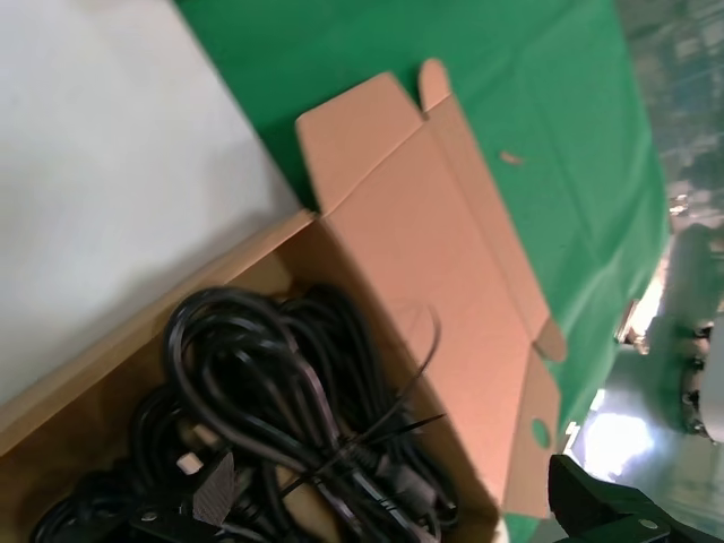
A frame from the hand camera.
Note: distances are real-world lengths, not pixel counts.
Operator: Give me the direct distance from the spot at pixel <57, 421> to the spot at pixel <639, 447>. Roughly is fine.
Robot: 120 in
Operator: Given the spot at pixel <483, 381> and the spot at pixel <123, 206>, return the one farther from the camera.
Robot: the spot at pixel <483, 381>
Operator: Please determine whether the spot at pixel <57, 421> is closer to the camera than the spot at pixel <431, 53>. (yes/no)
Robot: yes
